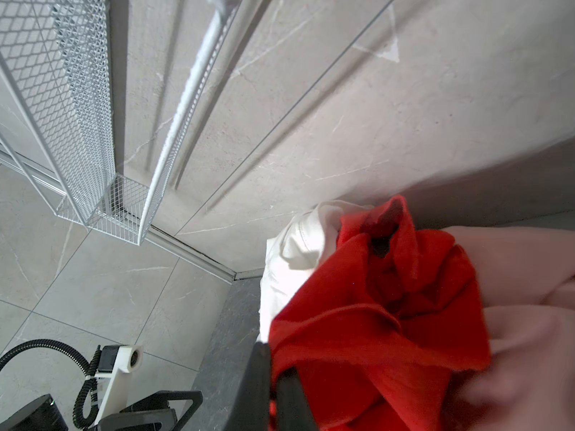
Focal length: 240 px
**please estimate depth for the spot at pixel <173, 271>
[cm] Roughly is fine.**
Approximately 75 centimeters.

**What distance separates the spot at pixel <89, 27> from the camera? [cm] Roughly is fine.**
I'd say 20 centimeters.

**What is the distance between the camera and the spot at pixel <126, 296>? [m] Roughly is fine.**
0.66 meters.

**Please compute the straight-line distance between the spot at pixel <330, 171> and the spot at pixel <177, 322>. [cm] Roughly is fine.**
68 centimeters

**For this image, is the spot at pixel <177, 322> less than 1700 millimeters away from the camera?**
yes

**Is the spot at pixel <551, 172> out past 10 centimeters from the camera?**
yes

